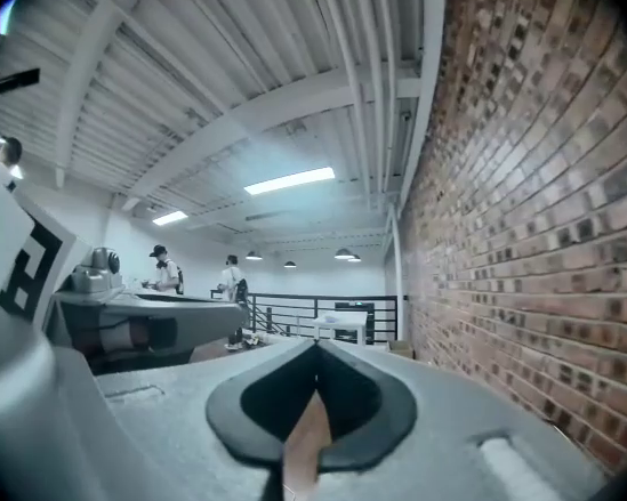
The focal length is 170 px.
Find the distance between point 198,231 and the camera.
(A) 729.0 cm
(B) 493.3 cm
B
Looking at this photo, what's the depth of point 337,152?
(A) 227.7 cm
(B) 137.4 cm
A
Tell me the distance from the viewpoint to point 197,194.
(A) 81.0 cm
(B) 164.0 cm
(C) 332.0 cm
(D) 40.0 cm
C
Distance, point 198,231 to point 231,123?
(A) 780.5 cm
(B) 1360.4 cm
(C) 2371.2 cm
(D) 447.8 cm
D
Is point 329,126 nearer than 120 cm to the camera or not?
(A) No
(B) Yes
A
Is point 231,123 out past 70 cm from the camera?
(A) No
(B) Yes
B
